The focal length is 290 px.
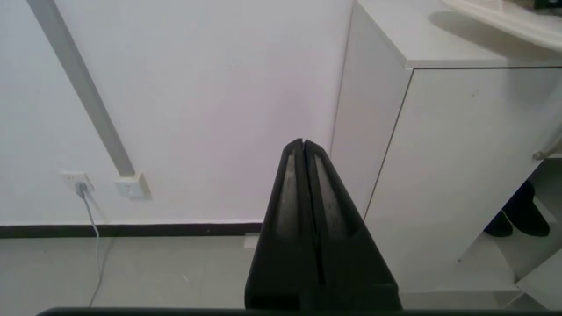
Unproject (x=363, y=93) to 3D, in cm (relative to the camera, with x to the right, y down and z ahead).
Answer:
(12.6, -10.3, 43.0)

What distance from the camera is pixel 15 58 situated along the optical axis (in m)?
0.544

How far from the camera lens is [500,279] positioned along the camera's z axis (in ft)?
2.377

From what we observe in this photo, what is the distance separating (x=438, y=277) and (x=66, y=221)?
106.4 centimetres

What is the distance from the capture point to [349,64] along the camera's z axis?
50.4cm

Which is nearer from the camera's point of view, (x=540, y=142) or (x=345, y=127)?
(x=540, y=142)

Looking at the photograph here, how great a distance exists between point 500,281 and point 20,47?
1171 millimetres

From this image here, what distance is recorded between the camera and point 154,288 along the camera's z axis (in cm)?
83.7

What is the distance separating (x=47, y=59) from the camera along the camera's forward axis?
1.788 ft

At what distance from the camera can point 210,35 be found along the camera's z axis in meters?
0.521

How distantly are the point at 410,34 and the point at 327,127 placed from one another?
1.130 ft

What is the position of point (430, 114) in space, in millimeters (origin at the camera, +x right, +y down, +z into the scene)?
(166, -52, 315)

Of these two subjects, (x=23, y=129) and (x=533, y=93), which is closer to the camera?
(x=533, y=93)

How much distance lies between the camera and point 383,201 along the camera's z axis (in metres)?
0.417

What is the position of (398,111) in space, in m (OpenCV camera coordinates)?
(0.129, -0.056, 0.313)

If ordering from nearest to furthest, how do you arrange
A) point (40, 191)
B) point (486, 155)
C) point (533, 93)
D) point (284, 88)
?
point (533, 93) → point (486, 155) → point (284, 88) → point (40, 191)

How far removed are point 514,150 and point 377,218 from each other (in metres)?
0.198

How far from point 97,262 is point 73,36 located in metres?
0.682

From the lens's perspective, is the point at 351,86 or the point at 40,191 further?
the point at 40,191

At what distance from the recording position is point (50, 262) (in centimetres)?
89.2

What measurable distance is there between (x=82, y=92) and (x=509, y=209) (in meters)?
0.927

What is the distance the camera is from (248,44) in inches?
20.99

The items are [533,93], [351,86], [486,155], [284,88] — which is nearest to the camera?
[533,93]
